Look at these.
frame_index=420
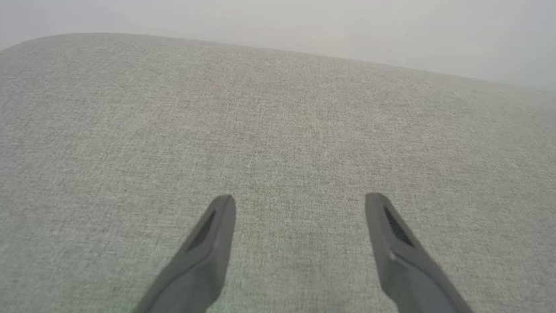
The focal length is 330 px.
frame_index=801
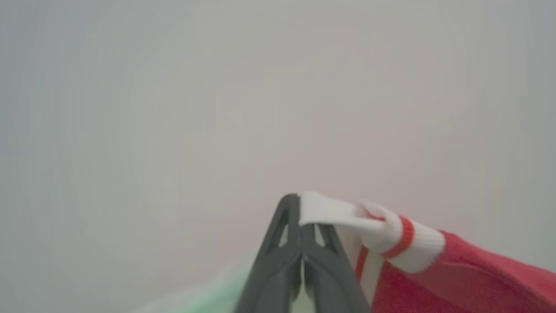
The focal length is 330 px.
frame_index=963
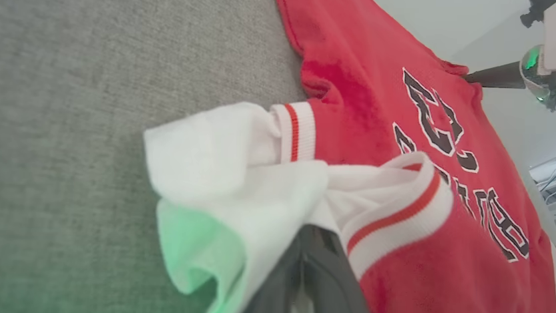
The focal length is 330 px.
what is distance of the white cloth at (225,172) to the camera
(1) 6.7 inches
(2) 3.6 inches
(2)
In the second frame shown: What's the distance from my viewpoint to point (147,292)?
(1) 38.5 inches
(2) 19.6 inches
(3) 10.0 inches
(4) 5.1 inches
(3)
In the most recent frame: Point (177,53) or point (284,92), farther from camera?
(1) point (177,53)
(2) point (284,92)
(2)
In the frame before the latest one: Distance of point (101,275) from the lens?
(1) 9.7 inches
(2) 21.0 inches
(1)
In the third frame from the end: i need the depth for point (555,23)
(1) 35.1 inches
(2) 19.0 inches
(2)
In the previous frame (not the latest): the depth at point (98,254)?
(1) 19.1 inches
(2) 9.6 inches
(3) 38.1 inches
(2)
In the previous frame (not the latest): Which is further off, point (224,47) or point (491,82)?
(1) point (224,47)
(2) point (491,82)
(2)
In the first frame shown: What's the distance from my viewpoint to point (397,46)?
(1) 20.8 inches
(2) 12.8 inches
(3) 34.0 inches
(1)
